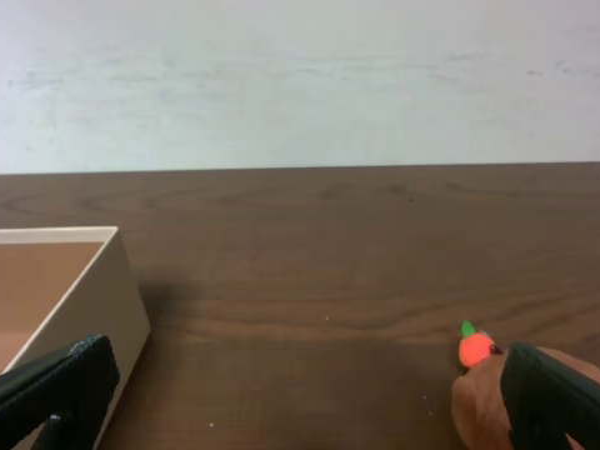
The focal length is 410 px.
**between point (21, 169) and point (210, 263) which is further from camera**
point (21, 169)

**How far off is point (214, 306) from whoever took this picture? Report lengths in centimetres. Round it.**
36cm

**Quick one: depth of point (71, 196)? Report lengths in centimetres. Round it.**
57cm

